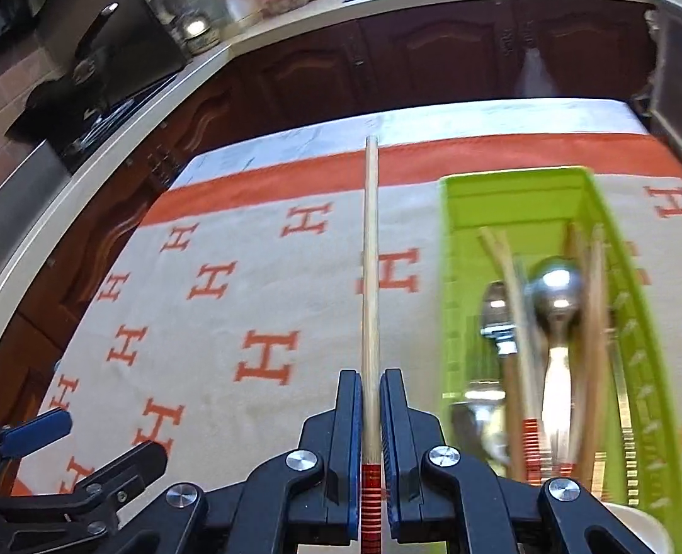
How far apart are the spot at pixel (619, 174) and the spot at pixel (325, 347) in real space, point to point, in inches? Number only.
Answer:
12.0
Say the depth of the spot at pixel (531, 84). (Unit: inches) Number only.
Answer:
30.0
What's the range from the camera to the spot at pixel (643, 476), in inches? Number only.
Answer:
5.2
